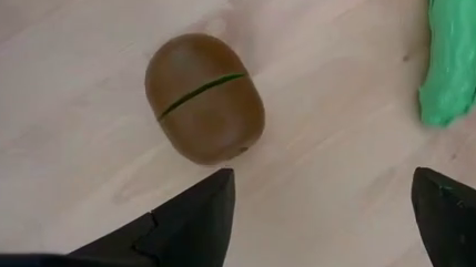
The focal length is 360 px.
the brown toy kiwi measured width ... 5 cm.
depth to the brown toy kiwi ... 16 cm.
